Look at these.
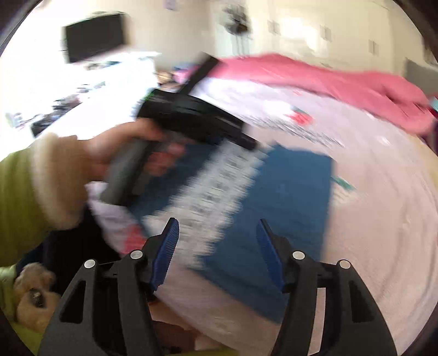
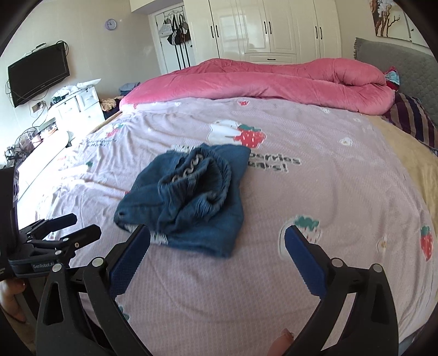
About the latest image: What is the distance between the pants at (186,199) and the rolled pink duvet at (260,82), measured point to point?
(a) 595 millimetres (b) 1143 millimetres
(a) 595 millimetres

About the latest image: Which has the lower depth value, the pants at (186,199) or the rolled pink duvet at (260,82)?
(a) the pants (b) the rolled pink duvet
(a) the pants

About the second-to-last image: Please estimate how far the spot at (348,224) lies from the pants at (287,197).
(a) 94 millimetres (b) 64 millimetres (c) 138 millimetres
(a) 94 millimetres

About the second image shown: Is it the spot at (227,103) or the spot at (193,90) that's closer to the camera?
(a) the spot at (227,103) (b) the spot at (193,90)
(a) the spot at (227,103)

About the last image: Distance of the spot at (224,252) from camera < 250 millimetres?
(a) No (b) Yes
(b) Yes

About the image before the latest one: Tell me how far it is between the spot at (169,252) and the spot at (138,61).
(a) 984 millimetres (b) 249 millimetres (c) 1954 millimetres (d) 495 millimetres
(c) 1954 millimetres

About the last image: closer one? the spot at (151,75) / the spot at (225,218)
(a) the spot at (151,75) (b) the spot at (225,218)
(b) the spot at (225,218)

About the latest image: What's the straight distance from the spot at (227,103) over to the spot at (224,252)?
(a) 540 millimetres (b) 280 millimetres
(a) 540 millimetres

